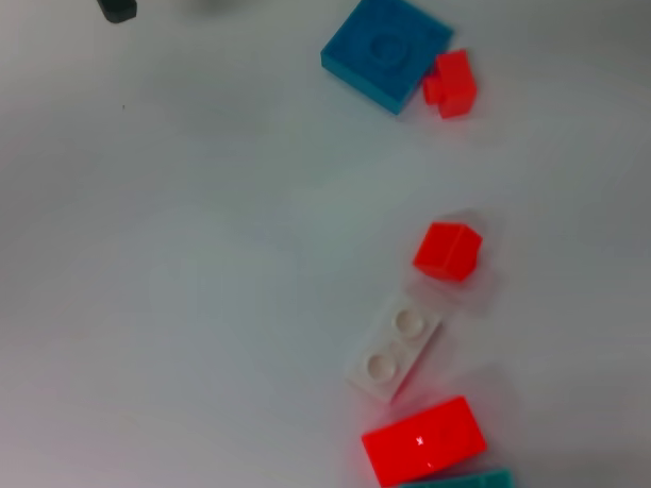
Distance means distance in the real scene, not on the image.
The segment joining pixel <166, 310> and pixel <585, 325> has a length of thirteen centimetres.
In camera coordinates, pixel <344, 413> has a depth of twenty centimetres.
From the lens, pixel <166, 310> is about twenty centimetres away.
